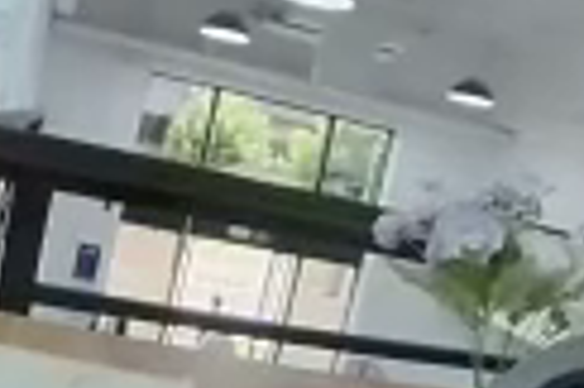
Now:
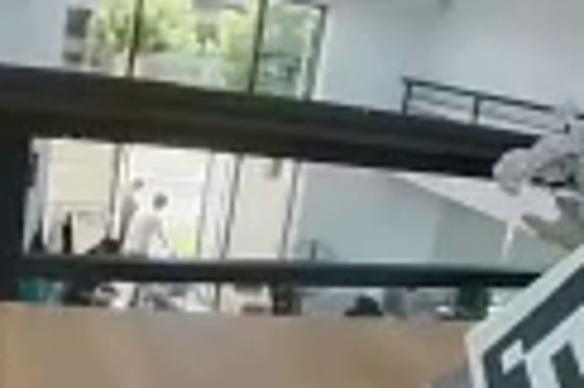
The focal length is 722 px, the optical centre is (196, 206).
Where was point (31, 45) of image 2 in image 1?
[106, 136]
